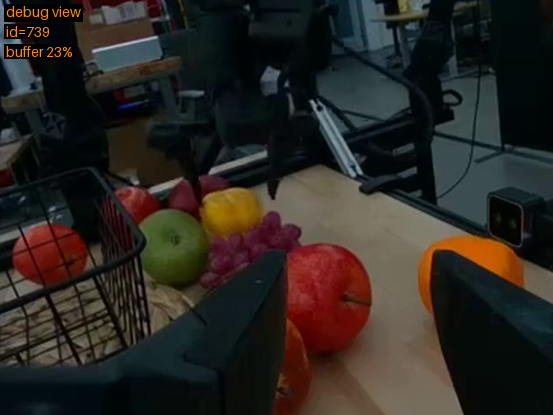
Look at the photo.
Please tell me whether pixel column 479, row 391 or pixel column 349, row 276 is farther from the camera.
pixel column 349, row 276

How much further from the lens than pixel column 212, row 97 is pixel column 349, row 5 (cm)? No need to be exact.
434 centimetres

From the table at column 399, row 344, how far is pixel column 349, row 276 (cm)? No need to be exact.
7 centimetres

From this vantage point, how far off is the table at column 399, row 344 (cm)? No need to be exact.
38 centimetres

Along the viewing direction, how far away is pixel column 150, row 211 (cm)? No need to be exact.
63 centimetres

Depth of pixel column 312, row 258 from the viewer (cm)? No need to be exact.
38 centimetres

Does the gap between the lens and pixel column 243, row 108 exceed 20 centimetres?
yes

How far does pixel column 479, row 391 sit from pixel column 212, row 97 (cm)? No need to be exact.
45 centimetres

